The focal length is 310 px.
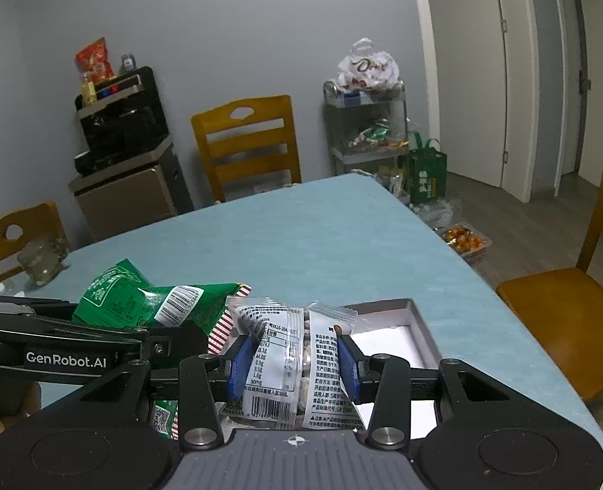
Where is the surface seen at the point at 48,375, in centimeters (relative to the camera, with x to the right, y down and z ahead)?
(-9.1, 4.5, 7.8)

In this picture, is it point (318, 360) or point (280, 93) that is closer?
point (318, 360)

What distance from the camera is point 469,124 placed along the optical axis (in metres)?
2.20

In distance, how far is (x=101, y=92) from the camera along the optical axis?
1.09m

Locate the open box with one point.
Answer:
(400,341)

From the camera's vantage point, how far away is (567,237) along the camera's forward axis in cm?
152.3

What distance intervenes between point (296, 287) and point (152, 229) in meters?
0.41

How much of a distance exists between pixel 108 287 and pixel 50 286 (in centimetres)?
58.0

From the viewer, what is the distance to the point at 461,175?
2502 millimetres

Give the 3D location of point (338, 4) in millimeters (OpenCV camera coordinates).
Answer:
(174, -1134, 1167)

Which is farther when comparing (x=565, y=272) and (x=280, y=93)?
(x=280, y=93)

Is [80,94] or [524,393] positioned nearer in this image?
[524,393]

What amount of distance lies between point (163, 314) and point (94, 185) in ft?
4.00

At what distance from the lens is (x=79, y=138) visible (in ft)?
4.07

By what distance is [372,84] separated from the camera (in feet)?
3.81

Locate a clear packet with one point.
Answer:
(289, 358)

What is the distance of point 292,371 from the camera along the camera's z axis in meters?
0.11

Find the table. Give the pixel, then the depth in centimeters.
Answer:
[332,239], 48.4 centimeters

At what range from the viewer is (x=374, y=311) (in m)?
0.31

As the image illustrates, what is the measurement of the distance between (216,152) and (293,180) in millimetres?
363
